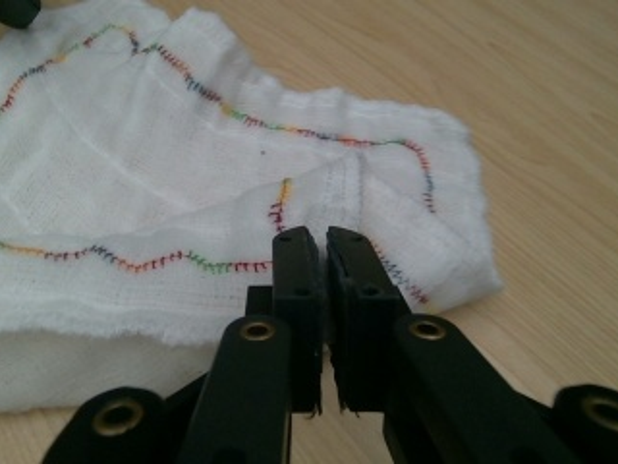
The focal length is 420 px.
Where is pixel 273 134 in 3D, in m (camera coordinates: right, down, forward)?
(-0.017, -0.047, 0.200)

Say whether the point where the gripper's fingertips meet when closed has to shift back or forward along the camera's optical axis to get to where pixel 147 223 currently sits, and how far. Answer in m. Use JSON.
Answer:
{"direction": "forward", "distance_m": 0.052}

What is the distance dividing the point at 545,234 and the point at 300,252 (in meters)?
0.154

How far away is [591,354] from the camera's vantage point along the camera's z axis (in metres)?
0.171

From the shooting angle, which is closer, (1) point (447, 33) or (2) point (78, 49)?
(2) point (78, 49)

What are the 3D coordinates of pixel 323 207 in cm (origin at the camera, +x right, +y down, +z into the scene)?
(0.5, -0.8, 14.7)

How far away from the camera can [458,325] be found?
169mm

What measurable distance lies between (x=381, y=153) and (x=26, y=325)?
0.512 ft

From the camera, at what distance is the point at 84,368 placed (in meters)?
0.114

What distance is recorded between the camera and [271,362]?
0.062 m

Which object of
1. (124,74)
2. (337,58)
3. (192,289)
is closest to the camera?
(192,289)

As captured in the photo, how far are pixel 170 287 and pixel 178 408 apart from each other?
0.062 meters

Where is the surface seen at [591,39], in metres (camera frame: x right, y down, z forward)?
(0.192, -0.131, 0.297)

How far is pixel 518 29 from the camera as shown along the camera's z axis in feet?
0.958

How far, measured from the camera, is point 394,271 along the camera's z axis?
0.470 ft

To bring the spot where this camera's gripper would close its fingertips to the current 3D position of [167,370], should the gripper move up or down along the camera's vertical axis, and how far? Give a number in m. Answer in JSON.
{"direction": "down", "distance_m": 0.032}

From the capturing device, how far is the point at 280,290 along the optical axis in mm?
77

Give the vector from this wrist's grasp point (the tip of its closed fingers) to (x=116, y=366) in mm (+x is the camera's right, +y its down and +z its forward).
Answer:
(-57, 30, 4)

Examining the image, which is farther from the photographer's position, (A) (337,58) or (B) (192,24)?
(A) (337,58)

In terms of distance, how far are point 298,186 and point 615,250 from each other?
15.3 centimetres

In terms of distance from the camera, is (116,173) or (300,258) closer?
(300,258)

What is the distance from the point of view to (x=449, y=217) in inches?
7.19

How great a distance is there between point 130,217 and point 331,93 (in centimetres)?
12.2

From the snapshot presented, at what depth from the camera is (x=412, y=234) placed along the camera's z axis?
15.5 cm

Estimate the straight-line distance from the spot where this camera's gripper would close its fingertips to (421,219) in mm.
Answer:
65

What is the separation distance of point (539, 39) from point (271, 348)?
311mm

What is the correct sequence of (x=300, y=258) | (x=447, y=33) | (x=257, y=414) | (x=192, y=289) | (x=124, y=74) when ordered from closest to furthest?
(x=257, y=414) < (x=300, y=258) < (x=192, y=289) < (x=124, y=74) < (x=447, y=33)
